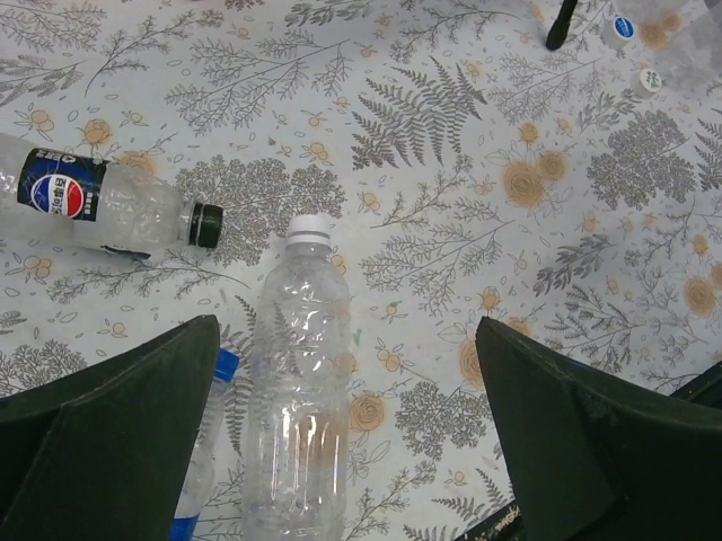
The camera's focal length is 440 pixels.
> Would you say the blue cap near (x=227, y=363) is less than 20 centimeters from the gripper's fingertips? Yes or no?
yes
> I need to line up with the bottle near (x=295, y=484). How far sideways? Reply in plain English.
Something like 3.9 centimeters to the left.
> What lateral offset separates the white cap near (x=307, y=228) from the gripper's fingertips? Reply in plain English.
It's 3.0 centimeters to the left.
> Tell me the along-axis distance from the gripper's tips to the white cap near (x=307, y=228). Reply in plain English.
Looks like 13.5 centimeters.
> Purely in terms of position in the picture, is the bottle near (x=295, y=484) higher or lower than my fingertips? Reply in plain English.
In the picture, the bottle near (x=295, y=484) appears lower than the fingertips.
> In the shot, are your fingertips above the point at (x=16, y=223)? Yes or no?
No.
